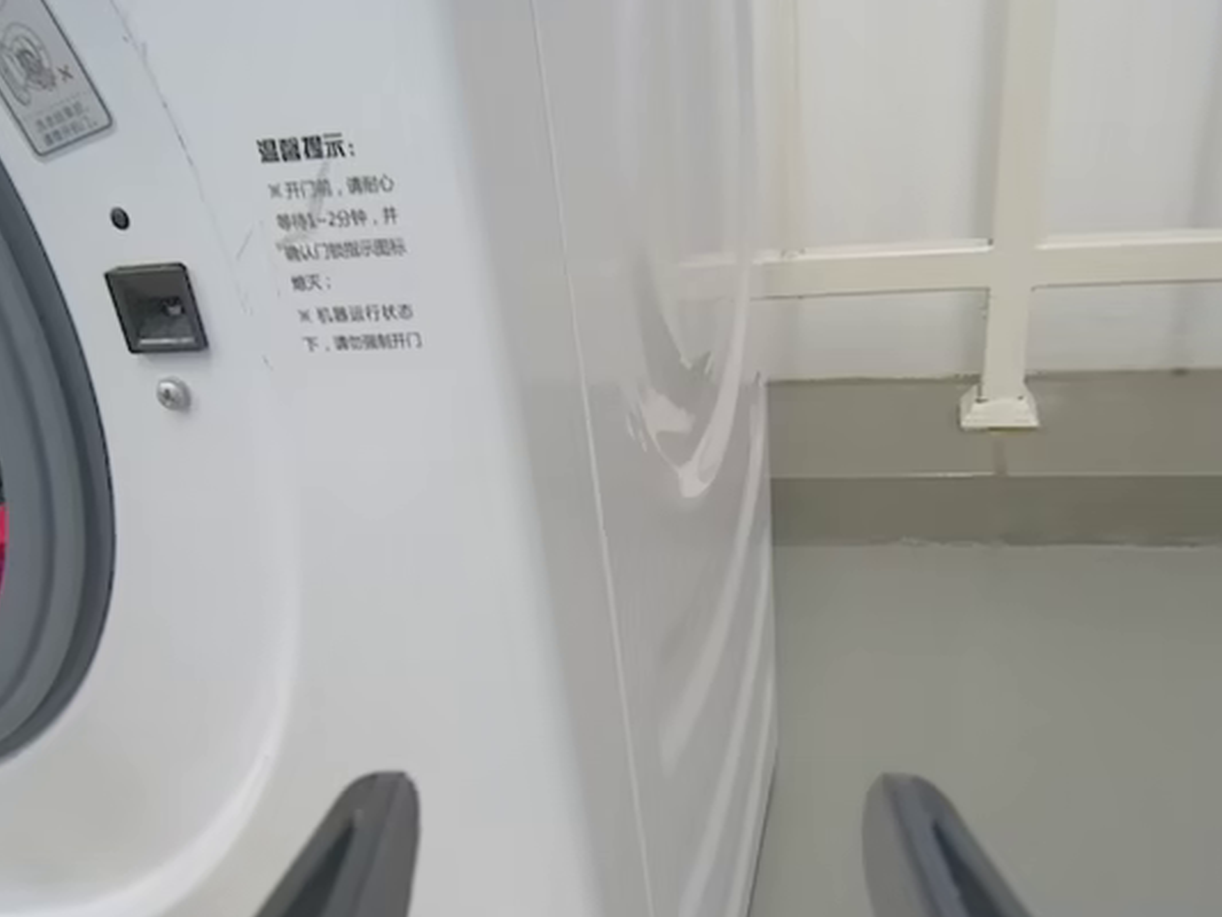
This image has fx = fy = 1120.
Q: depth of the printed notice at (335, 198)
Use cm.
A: 22.1 centimeters, roughly.
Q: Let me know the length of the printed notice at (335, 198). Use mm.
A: Maybe 43 millimeters.
